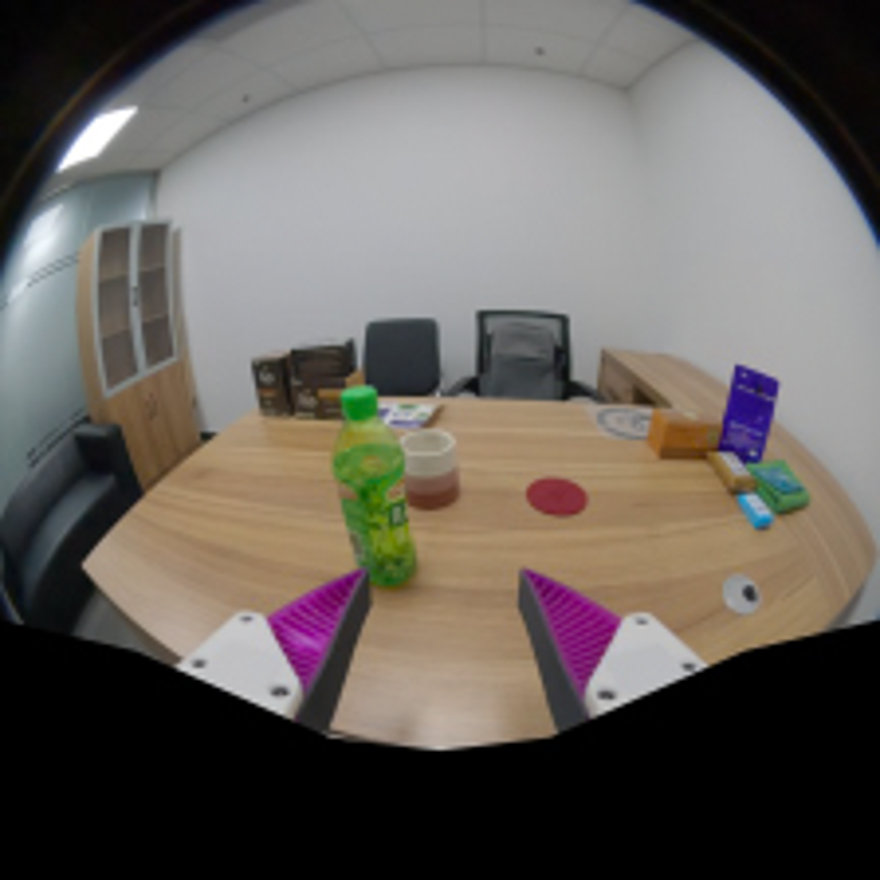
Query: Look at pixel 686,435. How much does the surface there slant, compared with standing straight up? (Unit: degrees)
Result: Around 3 deg
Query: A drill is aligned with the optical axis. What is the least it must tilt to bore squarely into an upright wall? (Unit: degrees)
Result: Around 27 deg
